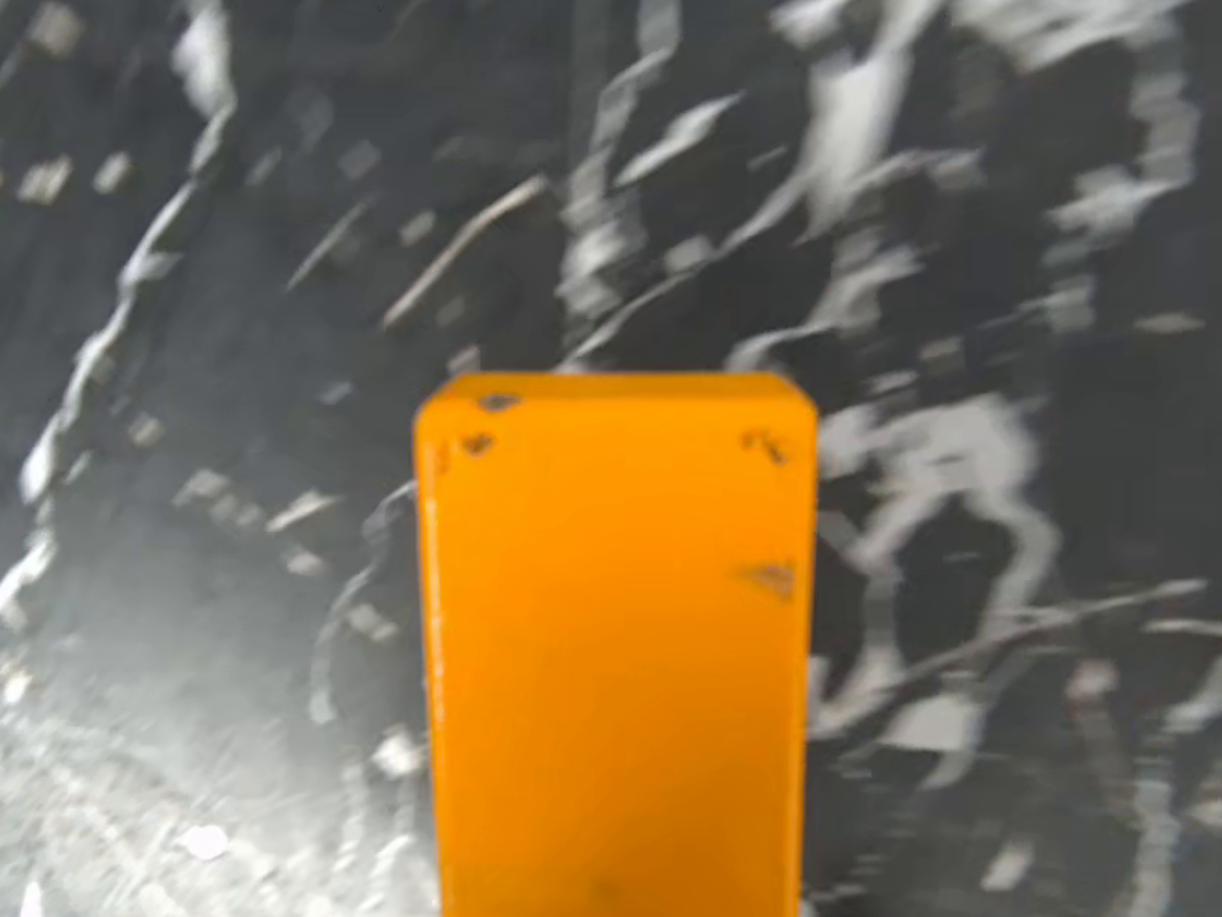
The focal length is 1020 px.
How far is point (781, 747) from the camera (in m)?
0.070
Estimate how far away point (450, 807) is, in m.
0.071
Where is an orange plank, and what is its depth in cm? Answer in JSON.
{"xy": [618, 499], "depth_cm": 6.6}
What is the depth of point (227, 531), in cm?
11.3
